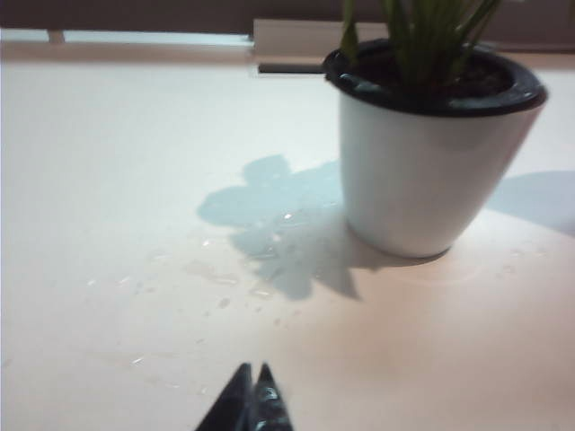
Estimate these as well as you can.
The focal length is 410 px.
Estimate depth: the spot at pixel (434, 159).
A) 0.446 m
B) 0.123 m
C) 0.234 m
C)
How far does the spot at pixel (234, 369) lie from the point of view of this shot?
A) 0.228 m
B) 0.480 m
A)
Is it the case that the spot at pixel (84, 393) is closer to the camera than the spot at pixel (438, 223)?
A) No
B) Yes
B)
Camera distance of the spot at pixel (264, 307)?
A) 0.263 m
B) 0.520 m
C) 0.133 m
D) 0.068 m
A)
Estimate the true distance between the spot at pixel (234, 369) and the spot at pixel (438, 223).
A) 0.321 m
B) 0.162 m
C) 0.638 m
B)
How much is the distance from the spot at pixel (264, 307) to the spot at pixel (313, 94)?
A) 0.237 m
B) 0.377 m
B)
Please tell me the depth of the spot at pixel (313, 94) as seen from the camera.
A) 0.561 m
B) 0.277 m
A)
